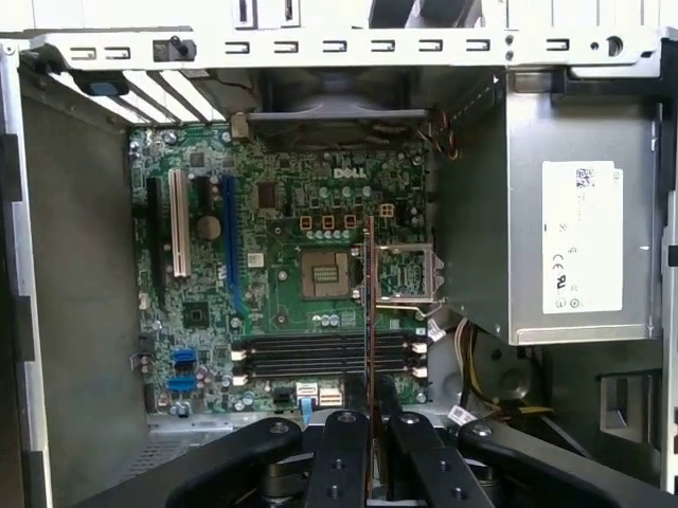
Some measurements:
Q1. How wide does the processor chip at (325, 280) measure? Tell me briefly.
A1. It measures about 39 millimetres.

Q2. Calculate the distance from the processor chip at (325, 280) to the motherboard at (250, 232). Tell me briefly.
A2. Around 75 millimetres, point to point.

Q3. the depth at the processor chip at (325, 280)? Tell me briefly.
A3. Somewhere near 356 millimetres.

